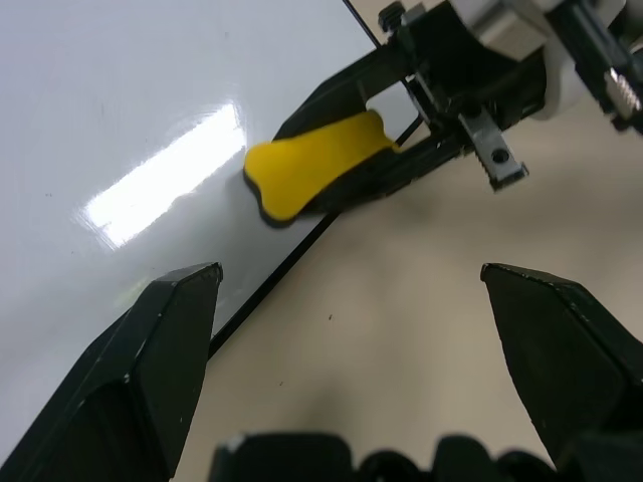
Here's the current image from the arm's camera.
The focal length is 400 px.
**Distance of pixel column 517, row 168 from the lens in millimetres? No need to be exact. Reply in plain English.**
I'd say 139 mm.

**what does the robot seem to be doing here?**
maybe wiping a whiteboard

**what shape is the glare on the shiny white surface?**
a slanted rectangle

**Could you estimate how far the eraser at column 310, row 166 is from the camera in millimetres? No need to be exact. Reply in plain English.**
170 mm or so.

**What is the depth value of pixel column 387, row 63 in millimetres? No need to be exact. Reply in plain English.**
Estimated at 158 mm.

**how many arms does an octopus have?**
eight

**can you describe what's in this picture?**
a robot gripper's dark jaws are in the foreground, while another black and grey device holds a yellow and black object over the edge of a glossy white board on a beige surface.

